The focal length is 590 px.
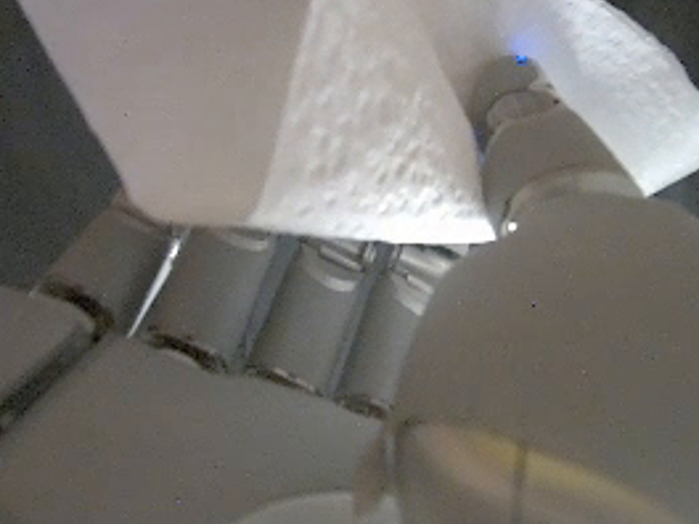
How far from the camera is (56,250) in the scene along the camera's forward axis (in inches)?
23.66

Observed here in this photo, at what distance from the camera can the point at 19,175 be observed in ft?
1.80

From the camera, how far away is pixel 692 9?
2.385 feet

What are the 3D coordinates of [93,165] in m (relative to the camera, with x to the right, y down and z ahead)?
(-0.254, -0.089, 0.568)

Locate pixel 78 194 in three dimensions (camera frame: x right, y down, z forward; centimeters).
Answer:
(-27.5, -6.4, 57.8)

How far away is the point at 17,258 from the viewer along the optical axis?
590mm

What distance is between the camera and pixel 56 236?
0.59 m

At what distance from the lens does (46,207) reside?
573 mm

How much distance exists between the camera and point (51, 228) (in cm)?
58.6

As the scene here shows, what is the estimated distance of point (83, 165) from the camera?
56.4 cm

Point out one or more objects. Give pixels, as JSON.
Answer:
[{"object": "crumpled white paper tissue", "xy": [324, 83]}]
